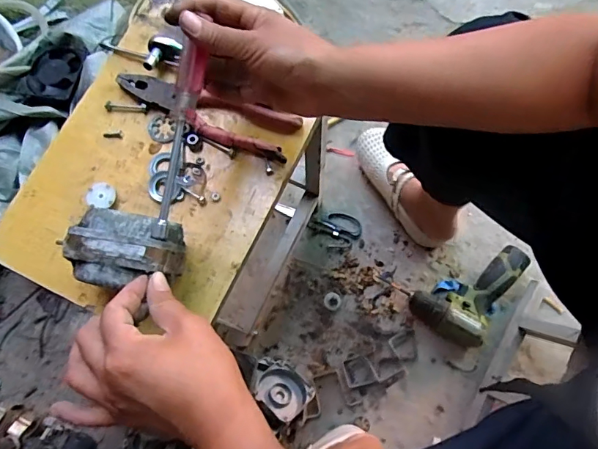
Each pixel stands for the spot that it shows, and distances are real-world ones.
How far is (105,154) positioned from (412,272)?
0.582m

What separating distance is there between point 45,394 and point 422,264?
0.715 m

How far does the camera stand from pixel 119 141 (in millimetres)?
474

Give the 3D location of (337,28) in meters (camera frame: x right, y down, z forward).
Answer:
(0.088, -0.447, 1.054)

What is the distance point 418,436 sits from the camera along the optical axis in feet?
2.557

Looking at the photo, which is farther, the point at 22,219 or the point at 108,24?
the point at 108,24

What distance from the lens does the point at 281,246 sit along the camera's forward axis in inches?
31.14

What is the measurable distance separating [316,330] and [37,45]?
789mm

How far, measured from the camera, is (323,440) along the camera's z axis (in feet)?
2.483

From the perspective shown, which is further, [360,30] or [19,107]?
[360,30]

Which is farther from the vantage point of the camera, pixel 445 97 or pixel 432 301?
pixel 432 301

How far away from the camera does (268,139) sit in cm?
47.0

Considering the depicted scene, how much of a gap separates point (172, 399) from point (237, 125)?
11.02 inches

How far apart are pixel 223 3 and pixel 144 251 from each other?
0.675 ft

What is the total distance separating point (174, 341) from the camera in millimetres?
312

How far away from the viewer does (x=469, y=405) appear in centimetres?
78.8

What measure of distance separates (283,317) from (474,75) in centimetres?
60.9

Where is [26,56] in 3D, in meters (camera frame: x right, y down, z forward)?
(-0.540, -0.334, 0.917)

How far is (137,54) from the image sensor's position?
496 millimetres

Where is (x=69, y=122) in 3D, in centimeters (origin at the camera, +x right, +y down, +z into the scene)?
(-23.4, -10.4, 47.2)

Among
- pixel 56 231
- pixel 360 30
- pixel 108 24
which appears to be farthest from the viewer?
pixel 360 30

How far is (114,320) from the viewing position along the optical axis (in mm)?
315

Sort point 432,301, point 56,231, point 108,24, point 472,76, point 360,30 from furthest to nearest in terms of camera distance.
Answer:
point 360,30 → point 108,24 → point 432,301 → point 56,231 → point 472,76
